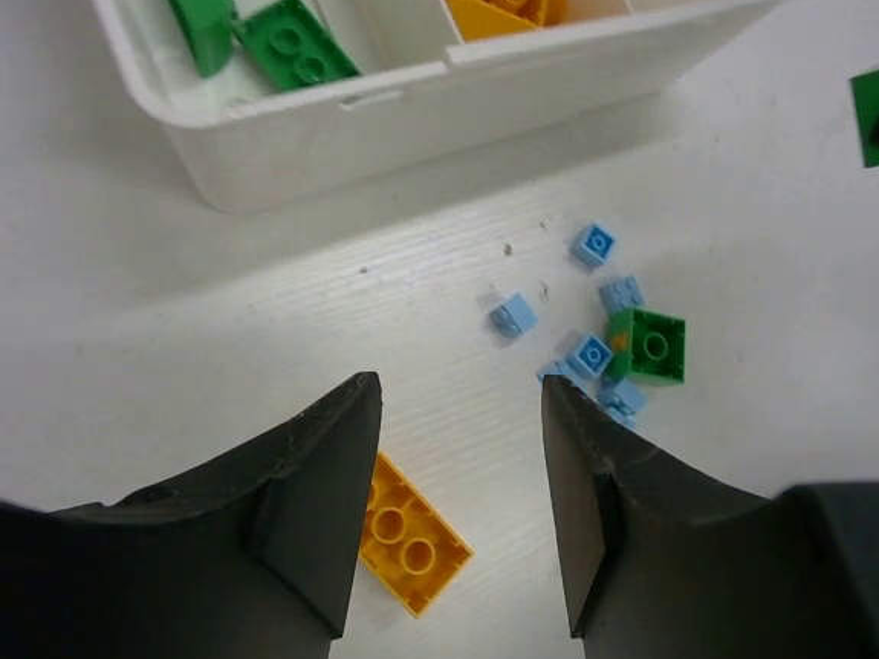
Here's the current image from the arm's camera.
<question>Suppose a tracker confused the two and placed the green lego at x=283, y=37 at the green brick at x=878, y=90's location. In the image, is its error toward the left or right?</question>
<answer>Right.</answer>
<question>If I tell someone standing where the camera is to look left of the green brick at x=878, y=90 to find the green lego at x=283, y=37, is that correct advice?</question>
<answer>Yes.</answer>
